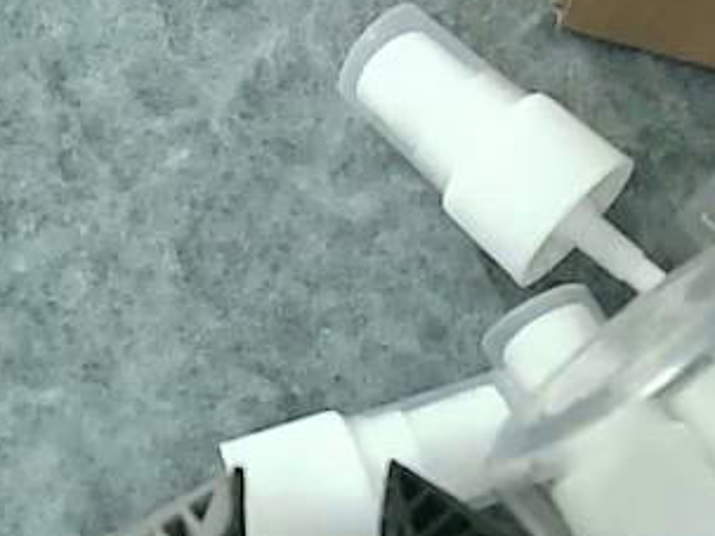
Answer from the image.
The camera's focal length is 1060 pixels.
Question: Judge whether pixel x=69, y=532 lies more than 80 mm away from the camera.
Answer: Yep

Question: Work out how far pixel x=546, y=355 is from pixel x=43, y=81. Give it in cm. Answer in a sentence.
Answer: The distance of pixel x=546, y=355 from pixel x=43, y=81 is about 9.5 cm.

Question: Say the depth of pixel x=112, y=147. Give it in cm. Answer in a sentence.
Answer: The camera sees pixel x=112, y=147 at a depth of 17.8 cm.

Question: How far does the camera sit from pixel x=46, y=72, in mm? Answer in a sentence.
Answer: Pixel x=46, y=72 is at a depth of 183 mm.

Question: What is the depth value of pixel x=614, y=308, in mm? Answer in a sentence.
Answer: Looking through the camera, pixel x=614, y=308 is about 173 mm away.

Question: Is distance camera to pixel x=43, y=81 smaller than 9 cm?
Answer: Nope

